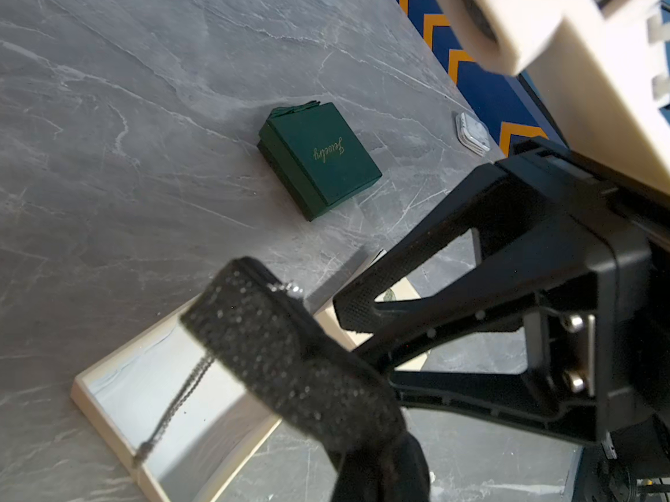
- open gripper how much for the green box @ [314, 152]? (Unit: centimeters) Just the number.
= 8.3
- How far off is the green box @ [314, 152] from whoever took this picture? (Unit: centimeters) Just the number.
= 33.6
